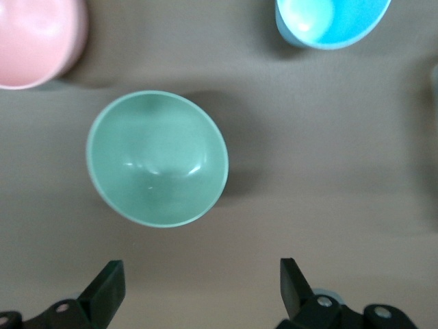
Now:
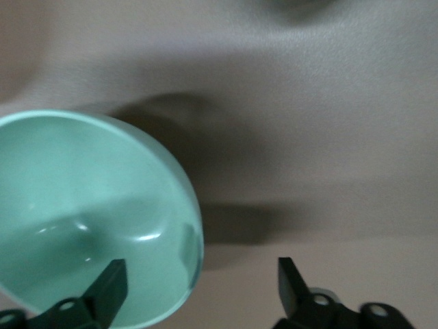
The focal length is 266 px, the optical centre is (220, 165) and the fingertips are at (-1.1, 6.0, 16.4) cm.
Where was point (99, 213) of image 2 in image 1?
[162, 159]
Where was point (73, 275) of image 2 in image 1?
[140, 196]
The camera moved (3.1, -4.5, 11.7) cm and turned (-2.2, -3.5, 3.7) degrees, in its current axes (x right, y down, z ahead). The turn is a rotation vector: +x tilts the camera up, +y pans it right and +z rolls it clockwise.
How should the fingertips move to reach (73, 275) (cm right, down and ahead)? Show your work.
In image 1: (140, 196)
Lens distortion: small
With the camera's turn undone = (140, 196) rotated by (2.2, 3.5, -3.7) degrees = (159, 190)
Parallax in x = 159 − 73 = 86 px
Pixels from centre = 159 − 220 = -61 px
Depth = (focal length × move right − pixels from centre × move ahead) ÷ parallax = (266 × 3.1 − (-61) × 11.7) ÷ 86 = (824.6 − (-713.7)) ÷ 86 = 1538.3 ÷ 86 = 17.9 cm
Right of the camera = (x − centre x) × depth ÷ focal length = (73 − 220) × 17.9 ÷ 266 = -9.9 cm
Down from the camera = (y − centre y) × depth ÷ focal length = (275 − 165) × 17.9 ÷ 266 = 7.4 cm
Offset = (right, down, depth) − fingertips = (-9.9, 7.4, 17.9) − (-1.1, 6.0, 16.4) = (-8.8, 1.4, 1.5) cm
If I closed now, would that point be between the fingertips? no
